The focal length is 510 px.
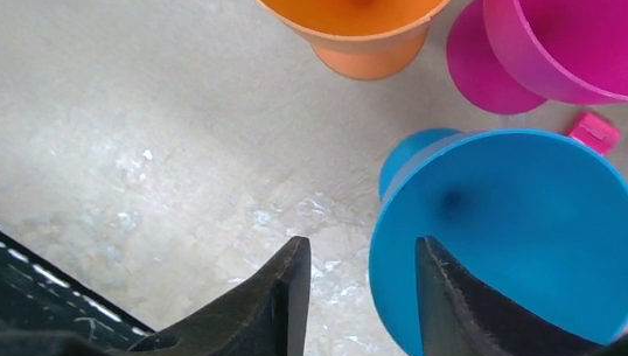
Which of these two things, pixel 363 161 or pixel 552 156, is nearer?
pixel 552 156

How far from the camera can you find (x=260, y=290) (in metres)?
0.102

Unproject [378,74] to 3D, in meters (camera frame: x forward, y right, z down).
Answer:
(0.306, 0.040, -0.063)

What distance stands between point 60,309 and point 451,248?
0.846 ft

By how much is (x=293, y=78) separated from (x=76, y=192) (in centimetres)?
15.7

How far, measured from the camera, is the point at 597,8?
21.0 centimetres

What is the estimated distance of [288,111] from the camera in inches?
12.49

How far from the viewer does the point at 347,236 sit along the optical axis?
1.047ft

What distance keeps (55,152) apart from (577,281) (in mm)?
310

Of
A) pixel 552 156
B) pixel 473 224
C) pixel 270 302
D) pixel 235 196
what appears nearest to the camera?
pixel 270 302

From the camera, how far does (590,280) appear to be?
0.164 meters

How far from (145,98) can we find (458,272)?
267mm

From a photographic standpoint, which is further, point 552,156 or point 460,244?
point 460,244

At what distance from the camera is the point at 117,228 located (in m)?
0.337

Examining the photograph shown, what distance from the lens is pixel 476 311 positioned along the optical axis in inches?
3.36

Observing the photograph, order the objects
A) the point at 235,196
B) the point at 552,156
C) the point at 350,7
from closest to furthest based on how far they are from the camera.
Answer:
the point at 552,156
the point at 350,7
the point at 235,196

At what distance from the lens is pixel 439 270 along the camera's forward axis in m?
0.109

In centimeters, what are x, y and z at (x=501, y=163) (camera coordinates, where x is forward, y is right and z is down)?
(19.4, 7.4, -0.6)

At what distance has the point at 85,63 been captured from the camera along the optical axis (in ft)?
1.084

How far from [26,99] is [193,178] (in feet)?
0.378

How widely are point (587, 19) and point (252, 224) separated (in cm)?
21.9

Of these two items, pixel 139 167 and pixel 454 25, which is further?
pixel 139 167

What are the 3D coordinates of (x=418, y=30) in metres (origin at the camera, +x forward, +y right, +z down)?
(0.154, 0.032, -0.045)
